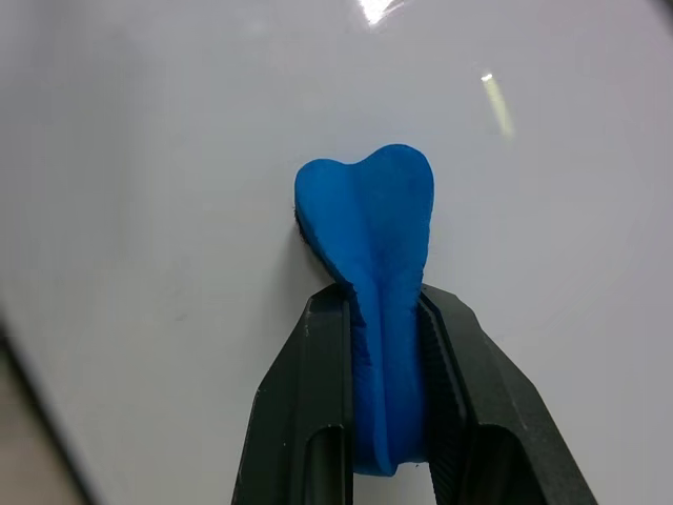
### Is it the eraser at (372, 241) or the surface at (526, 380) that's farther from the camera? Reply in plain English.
Seen from the camera, of the eraser at (372, 241) and the surface at (526, 380) the further one is the eraser at (372, 241).

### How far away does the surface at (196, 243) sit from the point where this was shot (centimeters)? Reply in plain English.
The camera sees the surface at (196, 243) at a depth of 11.8 centimeters.

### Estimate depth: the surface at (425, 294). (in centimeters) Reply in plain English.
From the lens, the surface at (425, 294) is about 8.5 centimeters away.

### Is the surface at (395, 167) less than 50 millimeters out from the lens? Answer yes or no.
no

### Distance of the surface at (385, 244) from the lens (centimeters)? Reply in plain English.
Relative to the camera, the surface at (385, 244) sits at a depth of 9.3 centimeters.

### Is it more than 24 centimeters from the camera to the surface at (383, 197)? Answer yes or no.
no

